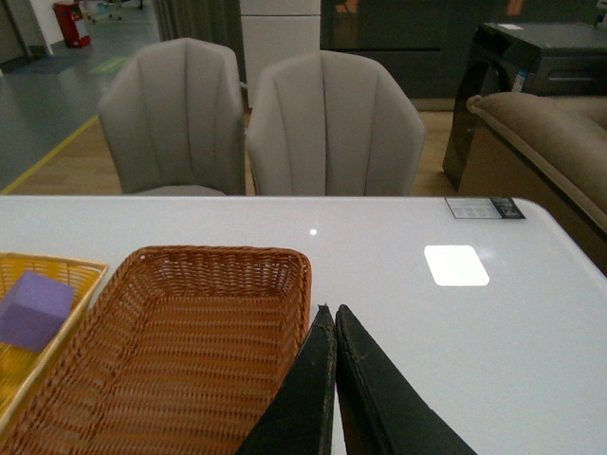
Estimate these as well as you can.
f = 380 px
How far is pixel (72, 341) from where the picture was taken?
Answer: 15.8 inches.
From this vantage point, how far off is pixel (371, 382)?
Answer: 2.8 inches.
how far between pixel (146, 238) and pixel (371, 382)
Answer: 25.7 inches.
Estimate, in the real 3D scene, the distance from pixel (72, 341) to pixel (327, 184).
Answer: 29.1 inches.
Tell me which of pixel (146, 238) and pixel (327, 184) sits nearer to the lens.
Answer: Pixel (146, 238).
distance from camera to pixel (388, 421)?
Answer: 2.4 inches.
